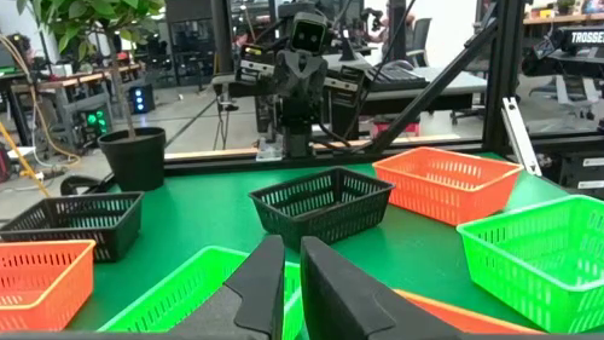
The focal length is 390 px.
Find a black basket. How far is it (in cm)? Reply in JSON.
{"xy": [341, 191], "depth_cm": 57.6}
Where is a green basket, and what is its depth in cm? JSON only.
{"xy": [550, 252], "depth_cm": 39.7}
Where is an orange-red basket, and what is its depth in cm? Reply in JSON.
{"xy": [7, 287], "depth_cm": 43.3}
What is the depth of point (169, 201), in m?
0.66
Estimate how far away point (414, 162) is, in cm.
61.4
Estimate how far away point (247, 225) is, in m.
0.55
